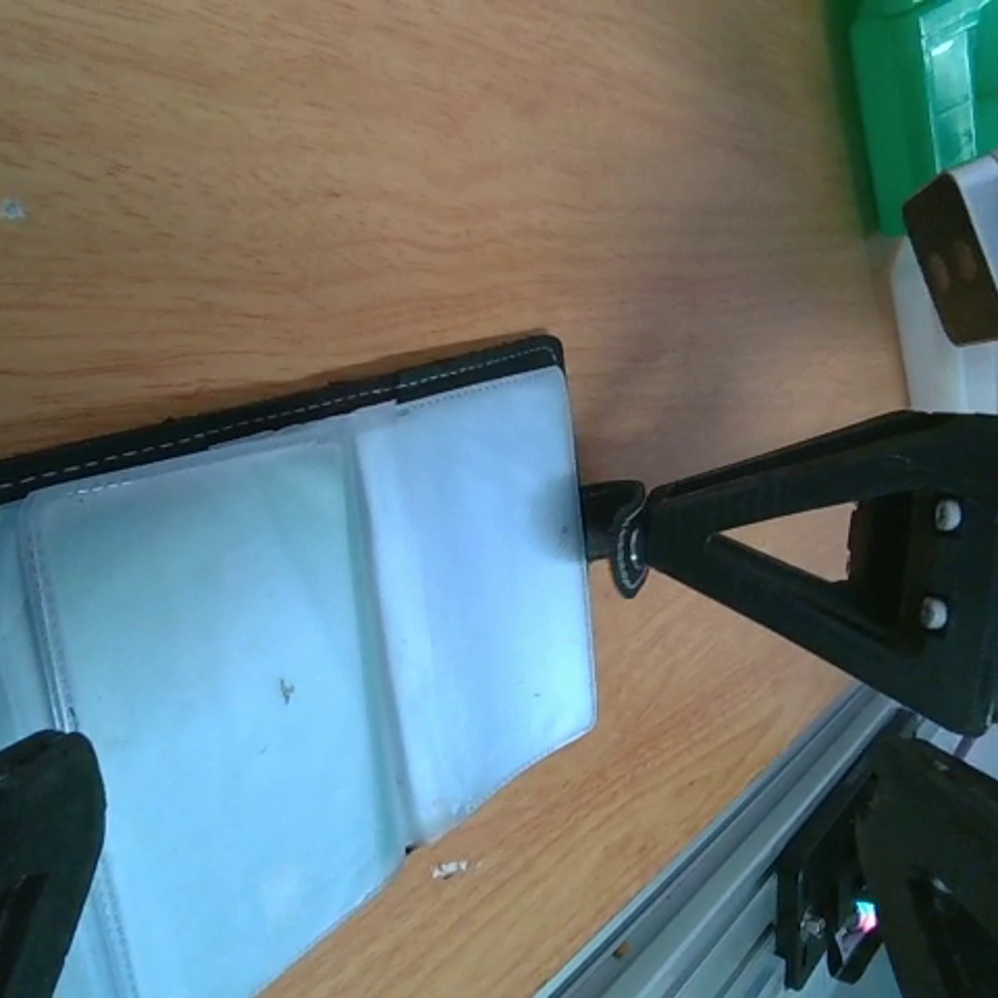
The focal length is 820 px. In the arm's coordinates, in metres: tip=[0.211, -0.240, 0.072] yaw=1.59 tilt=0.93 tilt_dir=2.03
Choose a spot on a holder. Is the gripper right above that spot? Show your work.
Holder: at (275, 626)
Going straight down, the gripper lands at: (224, 681)
Error right in the image ≈ 0.010 m
Error up in the image ≈ 0.007 m
Image right, in the arm's axes = (cos(yaw), sin(yaw)) = (cos(1.59), sin(1.59)) = (-0.019, 1.000)
Image up, in the arm's axes = (-sin(yaw), cos(yaw)) = (-1.000, -0.019)
Move = error right × image right + error up × image up = 0.010 × (-0.019, 1.000) + 0.007 × (-1.000, -0.019) = (-0.007, 0.010) m
New position = tip + move = (0.211, -0.240) + (-0.007, 0.010) = (0.204, -0.230) m
Length of the move = √((-0.007)² + 0.010²) = 0.012 m
Lined up (within 0.02 m)? 0.012 < 0.02, so yes
